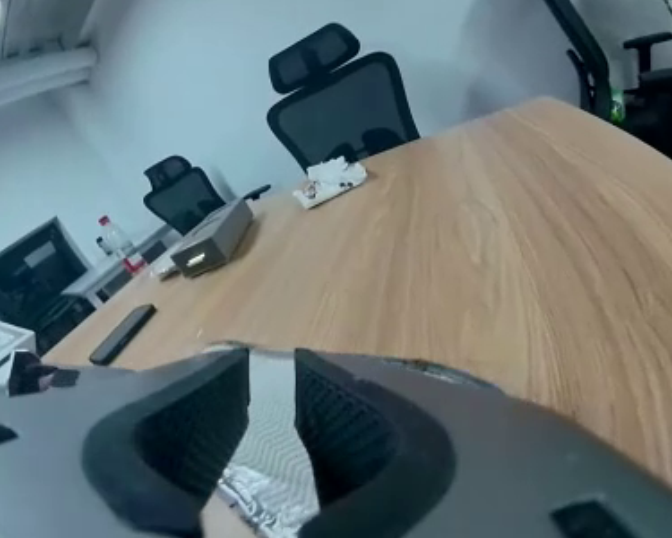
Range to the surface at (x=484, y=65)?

39.8in.

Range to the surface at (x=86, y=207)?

74.1in.

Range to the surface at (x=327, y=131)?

37.2in.

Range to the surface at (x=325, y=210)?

20.3in.

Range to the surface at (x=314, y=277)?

13.5in.

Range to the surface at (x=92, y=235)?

77.2in.

